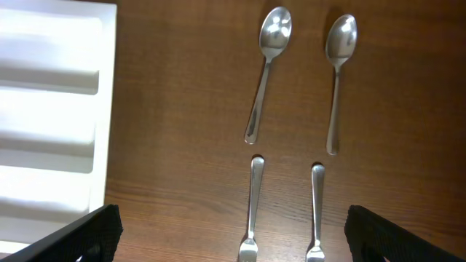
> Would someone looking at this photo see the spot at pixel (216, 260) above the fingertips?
no
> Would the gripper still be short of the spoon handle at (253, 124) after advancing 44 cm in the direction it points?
no
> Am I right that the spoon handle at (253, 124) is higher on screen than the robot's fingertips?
yes
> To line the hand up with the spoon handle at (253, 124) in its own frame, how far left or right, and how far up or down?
right 3.1 cm; down 6.5 cm
